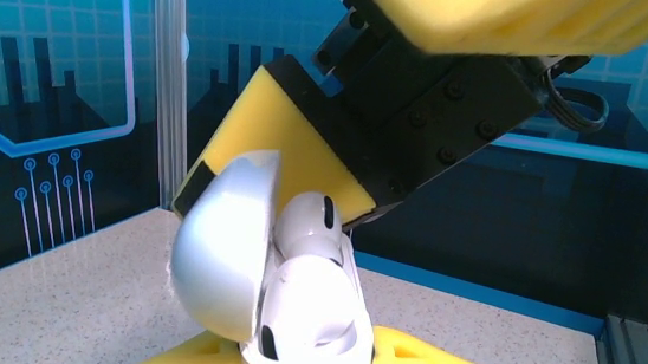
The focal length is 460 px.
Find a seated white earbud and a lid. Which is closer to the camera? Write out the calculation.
Seated white earbud: at (309, 225), depth: about 9.1 cm
Lid: at (220, 251), depth: about 6.2 cm
Comparison: 6.2 < 9.1
Closer to the camera: lid
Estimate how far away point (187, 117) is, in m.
0.844
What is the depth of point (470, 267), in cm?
67.0
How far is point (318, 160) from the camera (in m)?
0.137
